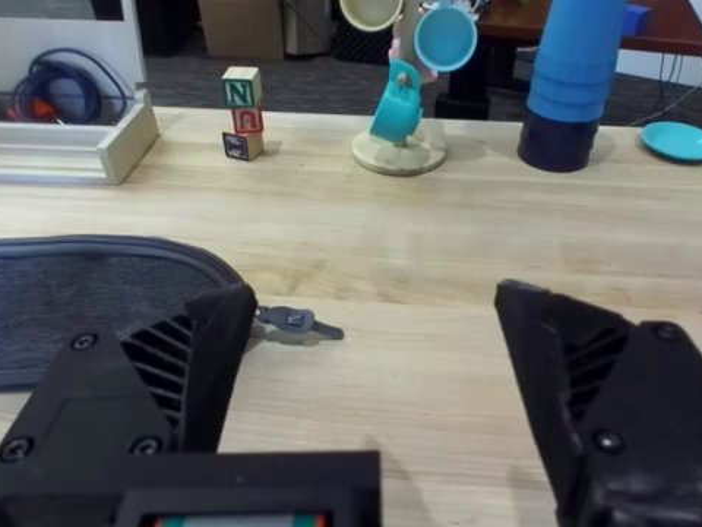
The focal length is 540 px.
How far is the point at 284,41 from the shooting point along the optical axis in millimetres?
3098

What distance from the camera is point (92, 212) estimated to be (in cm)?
49.6

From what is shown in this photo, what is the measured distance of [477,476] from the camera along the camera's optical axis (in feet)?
0.980

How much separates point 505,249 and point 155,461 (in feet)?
1.270

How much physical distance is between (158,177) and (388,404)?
0.344m

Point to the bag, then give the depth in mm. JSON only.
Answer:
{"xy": [44, 306], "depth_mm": 315}

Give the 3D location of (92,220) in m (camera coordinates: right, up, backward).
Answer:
(-0.230, 0.039, -0.486)

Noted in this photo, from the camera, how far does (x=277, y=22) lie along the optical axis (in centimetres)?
298.9

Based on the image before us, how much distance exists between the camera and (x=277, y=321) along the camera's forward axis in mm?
363

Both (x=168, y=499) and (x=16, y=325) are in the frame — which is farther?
(x=16, y=325)

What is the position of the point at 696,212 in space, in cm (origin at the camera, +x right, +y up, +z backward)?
(32.3, 4.7, -48.5)

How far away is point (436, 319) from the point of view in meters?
0.389

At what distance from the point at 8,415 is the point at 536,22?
1276 mm

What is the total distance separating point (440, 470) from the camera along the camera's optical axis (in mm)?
302

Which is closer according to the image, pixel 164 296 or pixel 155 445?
pixel 155 445

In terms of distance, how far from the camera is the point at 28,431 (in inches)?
4.60

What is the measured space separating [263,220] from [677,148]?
1.469ft

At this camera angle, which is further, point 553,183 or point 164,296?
point 553,183
